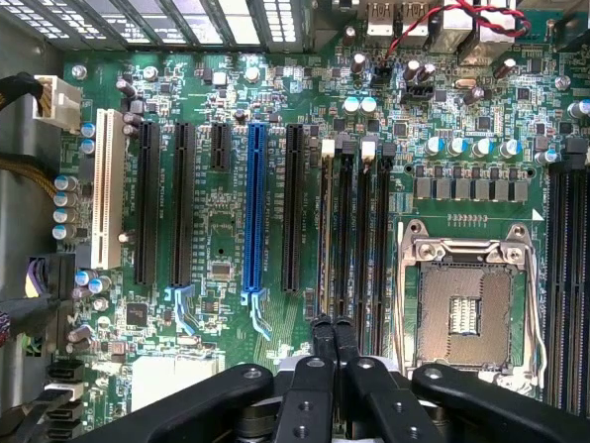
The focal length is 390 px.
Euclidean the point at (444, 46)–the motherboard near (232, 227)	151 mm
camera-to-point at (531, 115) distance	211 mm
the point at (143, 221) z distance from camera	215 mm
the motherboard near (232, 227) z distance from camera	221 mm
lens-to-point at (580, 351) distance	206 mm
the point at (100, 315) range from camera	225 mm
